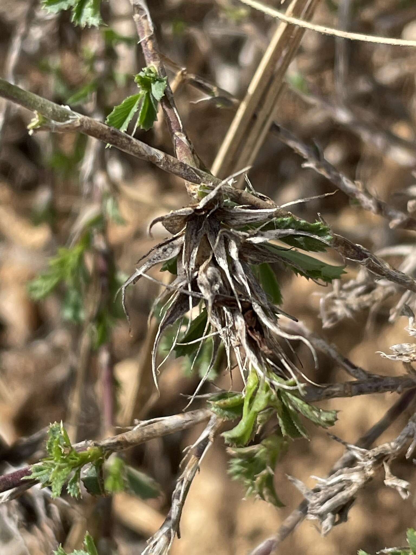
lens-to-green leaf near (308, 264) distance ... 0.121 meters
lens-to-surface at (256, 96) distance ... 0.148 meters
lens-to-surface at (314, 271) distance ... 0.121 meters
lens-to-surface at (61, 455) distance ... 0.118 meters
